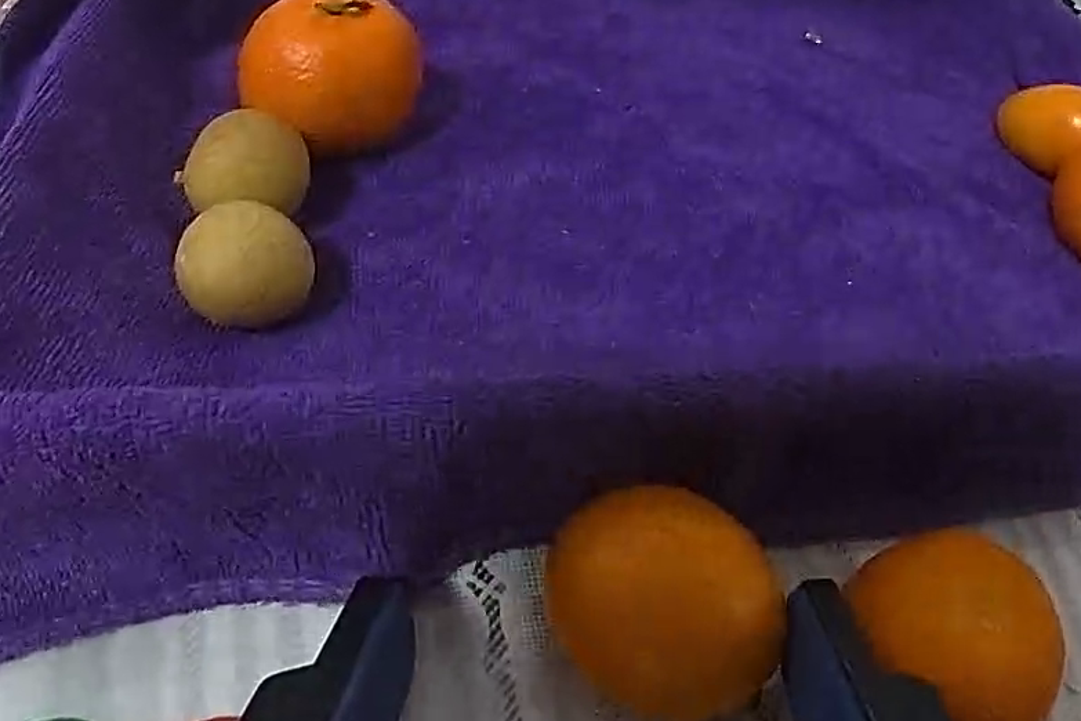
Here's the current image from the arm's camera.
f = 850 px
Jaw opening for the orange at 667,609 in meters?
0.030 m
Estimate, in the real 3D scene, the distance from the purple cloth at 697,217 to the orange at 667,609. Measure in meters.
0.110 m
Order the purple cloth at 697,217 and the orange at 667,609 by distance to the camera: which is closest?
the orange
